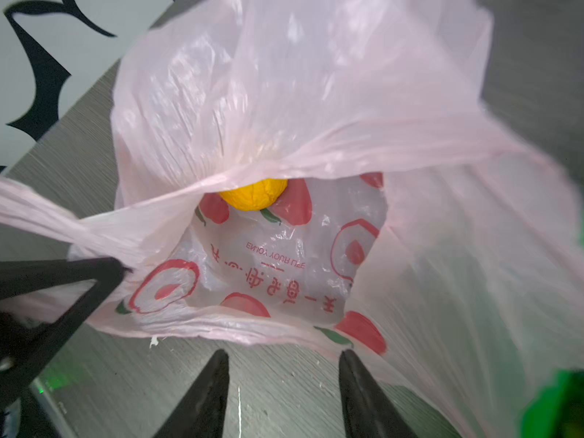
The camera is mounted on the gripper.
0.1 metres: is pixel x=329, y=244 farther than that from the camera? Yes.
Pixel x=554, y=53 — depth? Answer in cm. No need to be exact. 28
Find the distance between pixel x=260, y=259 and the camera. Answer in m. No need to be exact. 0.24
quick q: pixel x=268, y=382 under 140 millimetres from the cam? No.
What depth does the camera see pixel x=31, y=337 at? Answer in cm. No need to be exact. 13
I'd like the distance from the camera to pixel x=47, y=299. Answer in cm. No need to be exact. 13
